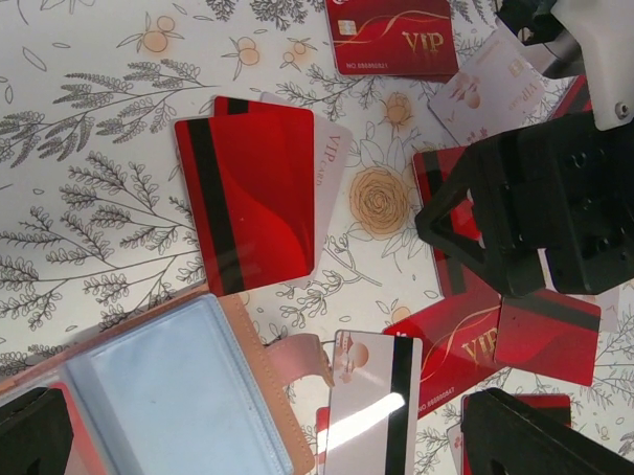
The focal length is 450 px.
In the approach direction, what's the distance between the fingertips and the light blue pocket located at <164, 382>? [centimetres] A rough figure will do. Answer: About 8 centimetres
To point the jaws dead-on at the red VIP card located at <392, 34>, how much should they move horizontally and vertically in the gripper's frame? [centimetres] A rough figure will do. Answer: Right by 7 centimetres and up by 7 centimetres
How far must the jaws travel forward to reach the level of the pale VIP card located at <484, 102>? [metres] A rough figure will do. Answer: About 0.23 metres
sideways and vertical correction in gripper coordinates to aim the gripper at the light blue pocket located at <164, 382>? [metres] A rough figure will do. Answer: Left by 0.04 metres and down by 0.06 metres
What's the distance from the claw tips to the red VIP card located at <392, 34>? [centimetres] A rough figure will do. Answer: About 24 centimetres
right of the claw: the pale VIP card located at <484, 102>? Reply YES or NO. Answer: YES
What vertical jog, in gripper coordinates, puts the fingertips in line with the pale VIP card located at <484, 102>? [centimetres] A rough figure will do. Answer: Up by 4 centimetres
